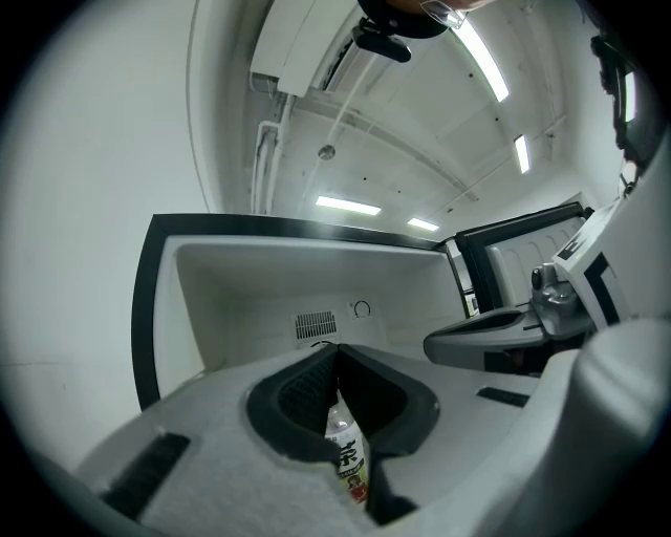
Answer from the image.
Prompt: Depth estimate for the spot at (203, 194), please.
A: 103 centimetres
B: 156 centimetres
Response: A

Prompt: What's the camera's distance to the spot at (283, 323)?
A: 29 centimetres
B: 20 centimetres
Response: A

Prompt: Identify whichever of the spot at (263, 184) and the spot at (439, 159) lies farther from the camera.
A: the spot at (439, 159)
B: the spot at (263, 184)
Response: A

